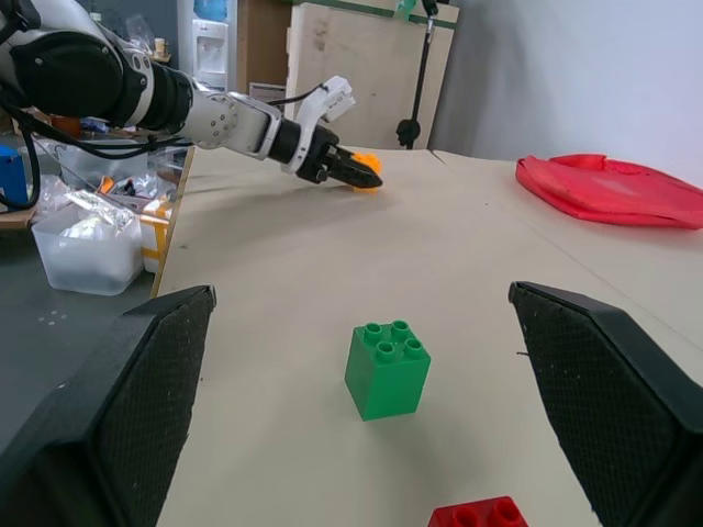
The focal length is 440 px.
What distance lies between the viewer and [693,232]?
0.610 m

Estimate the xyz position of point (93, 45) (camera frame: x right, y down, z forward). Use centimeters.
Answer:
(-16.8, -14.7, 28.9)

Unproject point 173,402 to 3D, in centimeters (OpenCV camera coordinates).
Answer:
(-3.0, 2.5, 7.7)

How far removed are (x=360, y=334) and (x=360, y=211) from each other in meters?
0.281

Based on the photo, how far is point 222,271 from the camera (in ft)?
1.097

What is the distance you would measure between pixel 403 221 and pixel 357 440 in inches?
12.20

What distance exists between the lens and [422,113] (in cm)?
133.7

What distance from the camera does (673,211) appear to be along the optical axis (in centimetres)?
57.4

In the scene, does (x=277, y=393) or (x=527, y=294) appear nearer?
(x=527, y=294)

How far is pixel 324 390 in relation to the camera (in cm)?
24.0

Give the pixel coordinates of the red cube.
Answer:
[478,512]

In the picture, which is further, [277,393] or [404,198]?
[404,198]

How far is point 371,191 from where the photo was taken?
559mm

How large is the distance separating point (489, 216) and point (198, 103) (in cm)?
35.8

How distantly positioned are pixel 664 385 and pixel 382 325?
177 mm

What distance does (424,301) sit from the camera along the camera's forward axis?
1.108 ft

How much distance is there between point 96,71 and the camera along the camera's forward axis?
297 millimetres

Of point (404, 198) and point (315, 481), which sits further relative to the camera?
point (404, 198)
